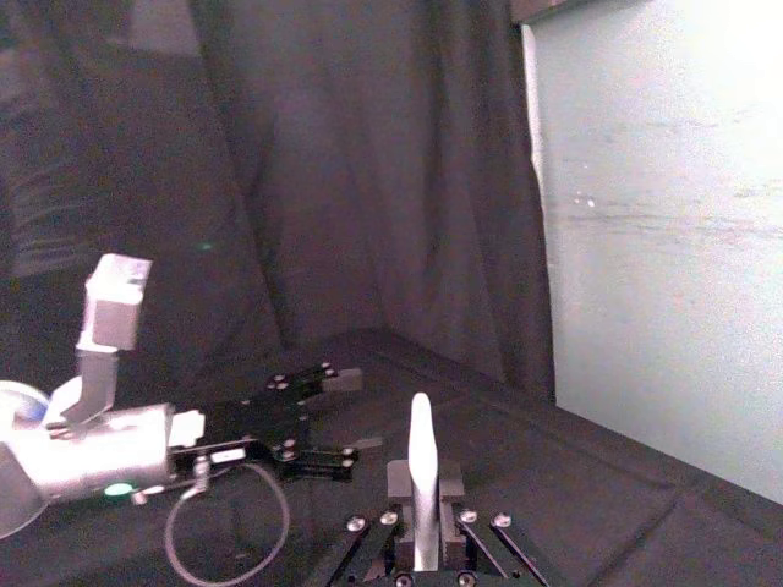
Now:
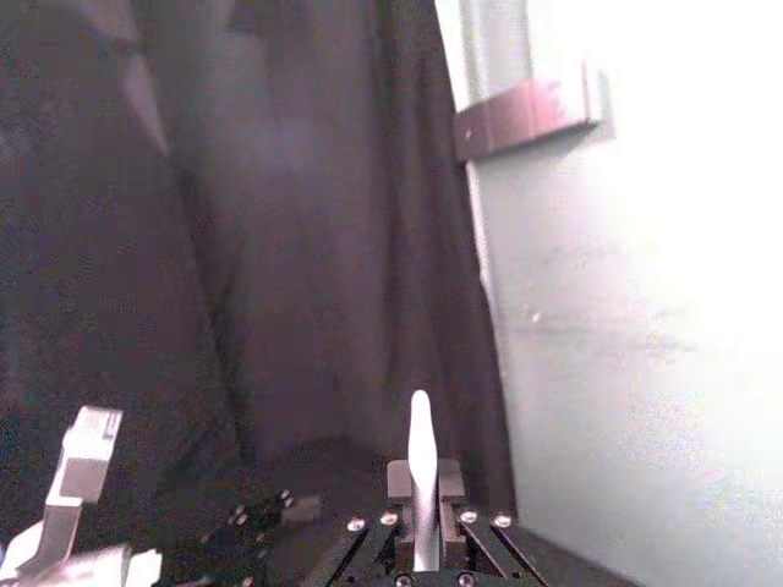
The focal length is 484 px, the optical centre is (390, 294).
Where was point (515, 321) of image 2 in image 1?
[568, 207]
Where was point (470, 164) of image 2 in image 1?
[525, 27]
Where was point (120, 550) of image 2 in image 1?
[162, 407]
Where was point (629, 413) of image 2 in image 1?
[688, 305]
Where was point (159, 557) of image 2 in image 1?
[202, 416]
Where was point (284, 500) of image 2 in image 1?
[325, 370]
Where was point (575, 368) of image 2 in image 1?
[631, 258]
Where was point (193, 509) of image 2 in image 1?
[236, 388]
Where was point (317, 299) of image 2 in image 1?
[354, 182]
